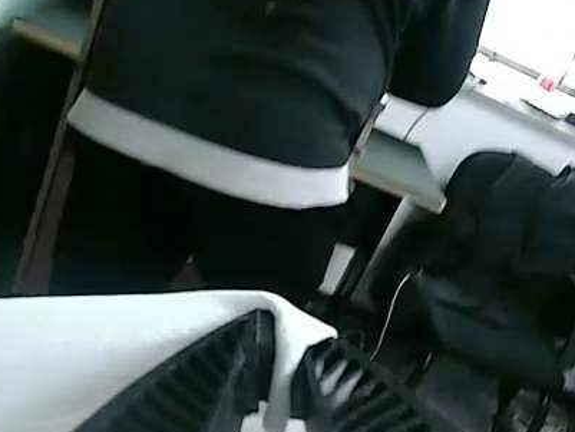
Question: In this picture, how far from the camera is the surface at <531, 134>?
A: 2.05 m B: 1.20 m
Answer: A

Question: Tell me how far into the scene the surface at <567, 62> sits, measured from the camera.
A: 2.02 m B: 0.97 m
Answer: A

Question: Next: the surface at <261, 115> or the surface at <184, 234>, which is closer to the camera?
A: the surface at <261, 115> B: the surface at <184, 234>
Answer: A

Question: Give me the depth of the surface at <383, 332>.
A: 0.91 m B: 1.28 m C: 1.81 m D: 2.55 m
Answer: C

